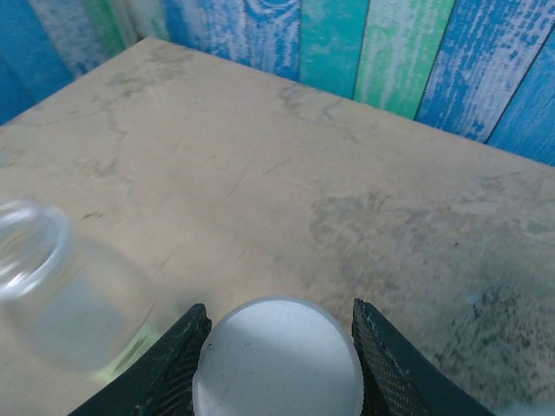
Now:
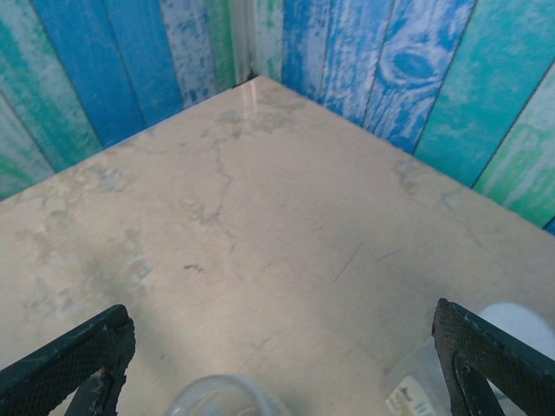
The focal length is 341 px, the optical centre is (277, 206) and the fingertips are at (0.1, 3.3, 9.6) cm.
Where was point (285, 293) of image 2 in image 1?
[183, 216]
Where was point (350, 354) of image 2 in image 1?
[246, 252]
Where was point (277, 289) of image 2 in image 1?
[175, 215]
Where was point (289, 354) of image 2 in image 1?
[189, 265]
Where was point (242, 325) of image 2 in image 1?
[144, 252]
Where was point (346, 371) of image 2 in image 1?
[242, 266]
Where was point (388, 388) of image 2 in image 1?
[281, 271]
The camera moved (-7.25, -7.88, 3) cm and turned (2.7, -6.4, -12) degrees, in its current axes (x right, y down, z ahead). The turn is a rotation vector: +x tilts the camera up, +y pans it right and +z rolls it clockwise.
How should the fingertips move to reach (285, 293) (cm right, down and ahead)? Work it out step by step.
In image 1: (183, 216)
Lens distortion: small
Without the rotation = (183, 216) rotated by (-2.7, 6.4, 12) degrees = (221, 216)
Shift in y = 216 - 293 = -77 px
Pixels from centre = 216 - 206 = 10 px
Depth = (focal length * move down - pixels from centre * move ahead) / shift = (341 * (-7.88) - 10 * 3) / (-77) = (-2687.08 - 30) / (-77) = -2717.08 / (-77) = 35.3 cm
Right of the camera = (x - centre x) * depth / focal length = (285 - 277) * 35.3 / 341 = 0.8 cm
Down from the camera = (y - centre y) * depth / focal length = (293 - 206) * 35.3 / 341 = 9.0 cm
From the fingertips = (right, down, depth) - fingertips = (0.8, 9.0, 35.3) - (0.1, 3.3, 9.6) = (0.7, 5.7, 25.7) cm
Between the fingers? no
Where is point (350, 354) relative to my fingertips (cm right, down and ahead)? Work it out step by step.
In image 1: (246, 252)
Lens distortion: small
Without the rotation = (246, 252) rotated by (-2.7, 6.4, 12) degrees = (273, 265)
Shift in y = 265 - 354 = -89 px
Pixels from centre = 265 - 206 = 59 px
Depth = (focal length * move down - pixels from centre * move ahead) / shift = (341 * (-7.88) - 59 * 3) / (-89) = (-2687.08 - 177) / (-89) = -2864.08 / (-89) = 32.2 cm
Right of the camera ≈ 7.0 cm
Down from the camera ≈ 14.2 cm
From the fingertips = (right, down, depth) - fingertips = (7.0, 14.2, 32.2) - (0.1, 3.3, 9.6) = (6.9, 10.9, 22.6) cm
Between the fingers? no
